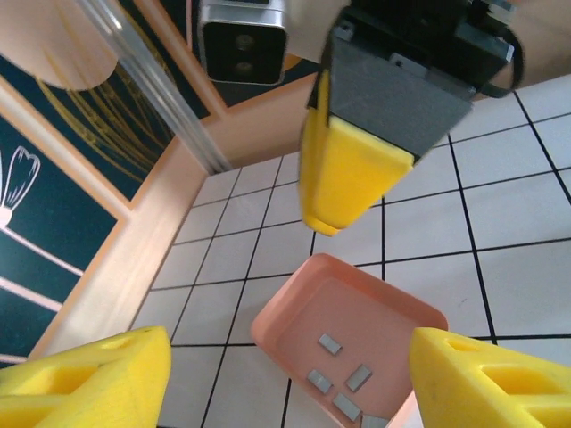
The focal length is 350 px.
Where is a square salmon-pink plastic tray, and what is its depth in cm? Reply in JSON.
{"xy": [330, 298], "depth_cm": 42.3}
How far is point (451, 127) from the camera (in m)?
0.127
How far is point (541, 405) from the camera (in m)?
0.058
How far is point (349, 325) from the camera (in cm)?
38.7
